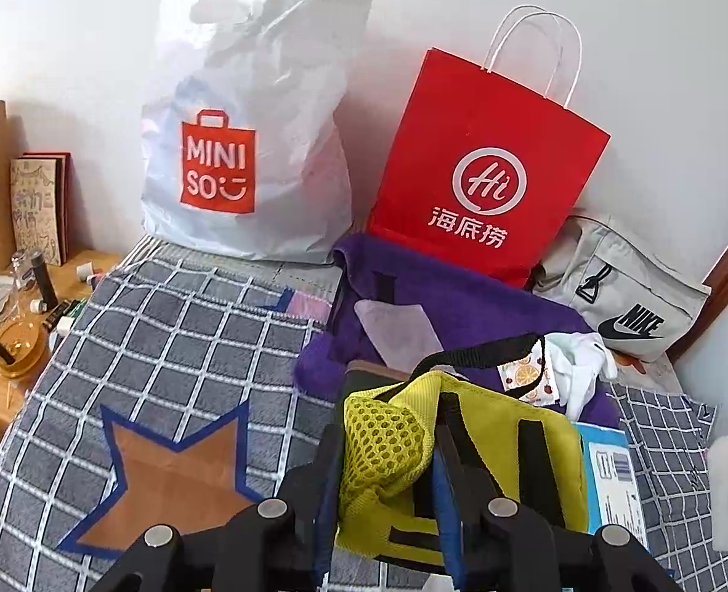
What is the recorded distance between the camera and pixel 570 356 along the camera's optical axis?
393 mm

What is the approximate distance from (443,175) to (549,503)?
36.2 centimetres

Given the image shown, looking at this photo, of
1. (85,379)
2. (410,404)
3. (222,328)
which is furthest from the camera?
(222,328)

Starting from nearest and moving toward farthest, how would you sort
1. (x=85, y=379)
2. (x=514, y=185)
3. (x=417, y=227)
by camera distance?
(x=85, y=379)
(x=514, y=185)
(x=417, y=227)

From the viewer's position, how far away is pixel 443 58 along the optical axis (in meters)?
0.322

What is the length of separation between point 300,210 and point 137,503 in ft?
0.988

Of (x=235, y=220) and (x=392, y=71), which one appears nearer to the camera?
(x=235, y=220)

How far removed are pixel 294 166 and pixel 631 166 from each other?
51.5 cm

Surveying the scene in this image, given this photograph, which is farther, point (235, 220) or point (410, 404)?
point (235, 220)

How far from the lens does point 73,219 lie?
0.580 meters

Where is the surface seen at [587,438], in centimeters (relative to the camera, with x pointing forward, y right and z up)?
(28.8, 20.8, -12.7)

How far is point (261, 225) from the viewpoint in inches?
14.60

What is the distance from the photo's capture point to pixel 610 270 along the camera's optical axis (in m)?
0.449

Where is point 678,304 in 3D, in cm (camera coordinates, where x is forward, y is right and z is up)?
(45.8, 50.6, 0.4)

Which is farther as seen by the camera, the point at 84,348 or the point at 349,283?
the point at 349,283

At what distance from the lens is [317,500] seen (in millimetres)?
78

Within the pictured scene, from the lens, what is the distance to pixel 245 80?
269 millimetres

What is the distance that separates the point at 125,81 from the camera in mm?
428

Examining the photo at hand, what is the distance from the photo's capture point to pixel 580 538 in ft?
0.203

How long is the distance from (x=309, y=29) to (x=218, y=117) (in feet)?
0.355

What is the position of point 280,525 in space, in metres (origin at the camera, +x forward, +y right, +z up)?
(0.069, -0.019, -0.048)

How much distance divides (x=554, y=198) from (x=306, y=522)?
0.438m

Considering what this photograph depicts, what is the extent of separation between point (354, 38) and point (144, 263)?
0.312 meters
